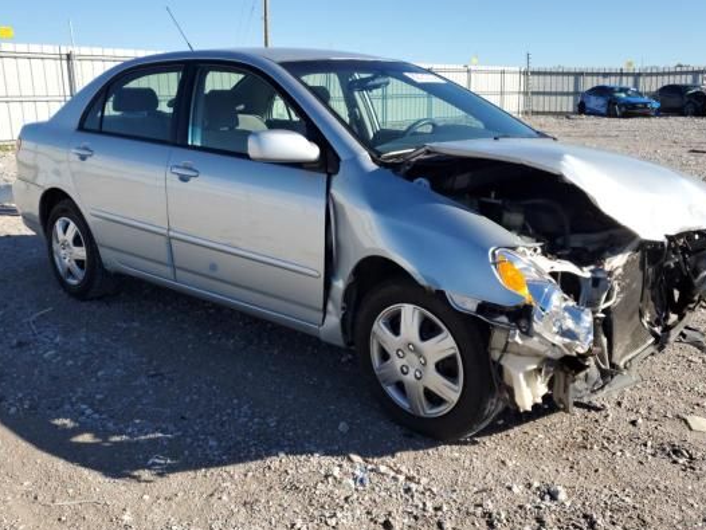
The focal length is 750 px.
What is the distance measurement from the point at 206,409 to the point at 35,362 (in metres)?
1.26

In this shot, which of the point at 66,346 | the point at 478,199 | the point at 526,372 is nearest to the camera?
the point at 526,372

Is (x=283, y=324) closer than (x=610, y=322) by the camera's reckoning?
No

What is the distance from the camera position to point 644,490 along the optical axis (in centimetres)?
307

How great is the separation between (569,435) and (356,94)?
2142 millimetres

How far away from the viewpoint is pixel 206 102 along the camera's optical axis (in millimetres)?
4428

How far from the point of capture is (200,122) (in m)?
4.40

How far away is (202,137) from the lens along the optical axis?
4363 millimetres

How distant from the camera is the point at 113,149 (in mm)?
4865

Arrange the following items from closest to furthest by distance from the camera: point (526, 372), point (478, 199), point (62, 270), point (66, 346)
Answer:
1. point (526, 372)
2. point (478, 199)
3. point (66, 346)
4. point (62, 270)

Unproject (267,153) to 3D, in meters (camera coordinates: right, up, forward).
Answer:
(-0.41, 0.53, 3.59)

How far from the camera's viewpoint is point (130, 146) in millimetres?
4754

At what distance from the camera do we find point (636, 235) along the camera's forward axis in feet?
11.1

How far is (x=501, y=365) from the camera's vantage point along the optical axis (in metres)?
3.13

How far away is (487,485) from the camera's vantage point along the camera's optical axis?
10.2 feet

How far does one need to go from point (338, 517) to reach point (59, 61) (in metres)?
16.9

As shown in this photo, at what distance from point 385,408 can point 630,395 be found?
1.33 meters

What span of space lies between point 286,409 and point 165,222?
1.44m

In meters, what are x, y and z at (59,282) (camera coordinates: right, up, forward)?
(-2.15, -0.13, 5.56)

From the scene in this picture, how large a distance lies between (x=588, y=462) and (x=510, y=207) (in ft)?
3.99

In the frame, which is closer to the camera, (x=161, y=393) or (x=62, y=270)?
(x=161, y=393)

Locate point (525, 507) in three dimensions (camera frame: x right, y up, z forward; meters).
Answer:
(0.68, -0.95, 2.97)

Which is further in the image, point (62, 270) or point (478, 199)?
point (62, 270)
